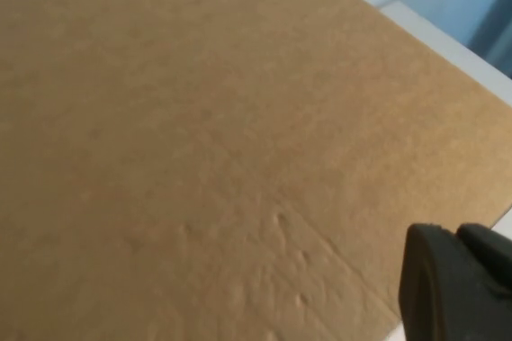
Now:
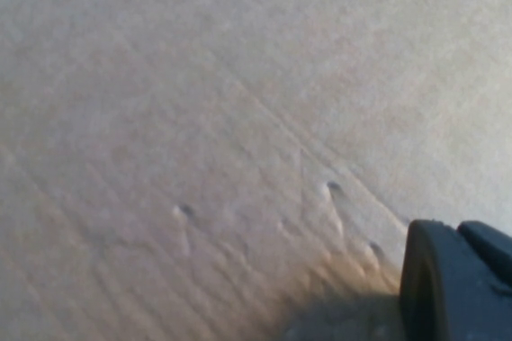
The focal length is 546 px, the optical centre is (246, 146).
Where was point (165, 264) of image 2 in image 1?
[173, 260]
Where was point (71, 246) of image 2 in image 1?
[116, 248]
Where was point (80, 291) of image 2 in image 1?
[122, 273]
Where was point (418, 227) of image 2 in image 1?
on the gripper
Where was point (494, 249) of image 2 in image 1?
on the gripper
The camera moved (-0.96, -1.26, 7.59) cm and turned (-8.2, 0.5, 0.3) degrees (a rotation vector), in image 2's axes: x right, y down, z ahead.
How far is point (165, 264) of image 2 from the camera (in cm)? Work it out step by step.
Match in image 1: (173, 260)
Lens distortion: small
Corrected for the turn = (173, 260) rotated by (8.2, -0.5, -0.3) degrees = (170, 181)
Shift in y = 181 - 264 = -83 px
Pixels from centre = 181 - 146 = 35 px
Depth = (focal length * move down - pixels from centre * move ahead) / shift = (546 * (-1.26) - 35 * 7.59) / (-83) = (-687.96 - 265.65) / (-83) = -953.61 / (-83) = 11.5 cm
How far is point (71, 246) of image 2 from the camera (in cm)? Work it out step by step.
Match in image 1: (116, 248)
Lens distortion: small
Corrected for the turn = (116, 248) rotated by (8.2, -0.5, -0.3) degrees = (113, 170)
Shift in y = 170 - 246 = -76 px
Pixels from centre = 170 - 146 = 24 px
Depth = (focal length * move down - pixels from centre * move ahead) / shift = (546 * (-1.26) - 24 * 7.59) / (-76) = (-687.96 - 182.16) / (-76) = -870.12 / (-76) = 11.4 cm
